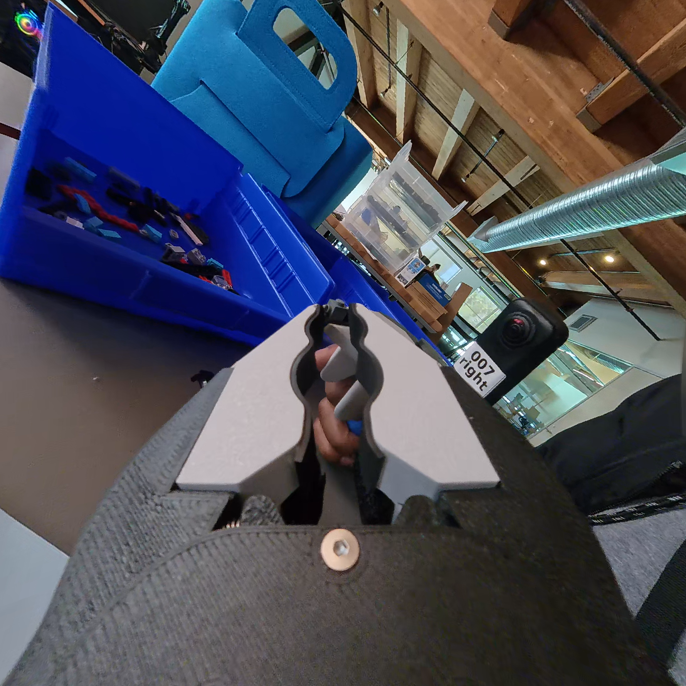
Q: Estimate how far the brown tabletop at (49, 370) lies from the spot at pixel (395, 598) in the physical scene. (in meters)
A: roughly 0.190 m
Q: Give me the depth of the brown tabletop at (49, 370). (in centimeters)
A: roughly 15.3 cm
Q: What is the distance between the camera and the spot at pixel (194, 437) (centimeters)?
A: roughly 7.3 cm
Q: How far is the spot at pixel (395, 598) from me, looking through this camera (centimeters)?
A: roughly 4.5 cm
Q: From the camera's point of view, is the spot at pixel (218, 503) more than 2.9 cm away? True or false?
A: true
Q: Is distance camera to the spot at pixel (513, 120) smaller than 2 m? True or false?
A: false
